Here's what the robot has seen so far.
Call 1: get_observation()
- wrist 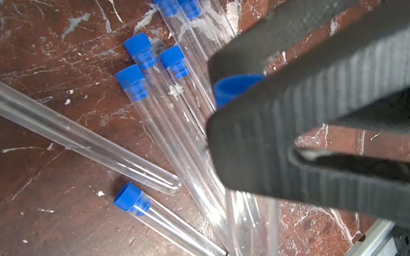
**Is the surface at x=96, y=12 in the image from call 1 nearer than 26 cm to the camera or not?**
yes

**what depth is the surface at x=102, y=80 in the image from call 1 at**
20 cm

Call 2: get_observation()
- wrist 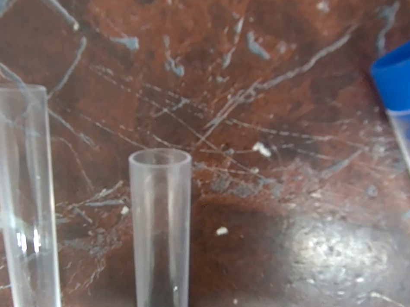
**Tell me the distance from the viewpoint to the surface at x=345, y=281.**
9 cm

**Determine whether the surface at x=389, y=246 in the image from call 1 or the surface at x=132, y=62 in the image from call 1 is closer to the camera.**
the surface at x=132, y=62 in the image from call 1

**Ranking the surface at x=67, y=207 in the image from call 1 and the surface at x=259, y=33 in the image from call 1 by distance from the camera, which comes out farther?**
the surface at x=67, y=207 in the image from call 1

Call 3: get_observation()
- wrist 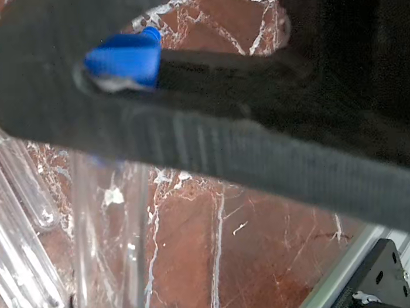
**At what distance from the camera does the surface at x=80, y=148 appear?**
6 cm

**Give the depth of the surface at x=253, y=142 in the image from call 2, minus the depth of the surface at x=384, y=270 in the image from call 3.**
-36 cm

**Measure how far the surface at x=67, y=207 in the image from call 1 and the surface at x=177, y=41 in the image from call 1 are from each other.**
13 cm

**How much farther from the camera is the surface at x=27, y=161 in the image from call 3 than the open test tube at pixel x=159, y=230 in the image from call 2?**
11 cm

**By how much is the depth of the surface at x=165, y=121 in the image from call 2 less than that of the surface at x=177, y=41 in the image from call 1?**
13 cm

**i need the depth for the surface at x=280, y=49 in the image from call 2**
8 cm

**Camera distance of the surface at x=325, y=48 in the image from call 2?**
8 cm

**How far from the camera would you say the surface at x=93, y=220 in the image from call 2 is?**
9 cm

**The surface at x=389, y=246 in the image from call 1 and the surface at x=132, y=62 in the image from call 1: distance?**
34 cm

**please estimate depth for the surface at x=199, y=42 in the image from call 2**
8 cm

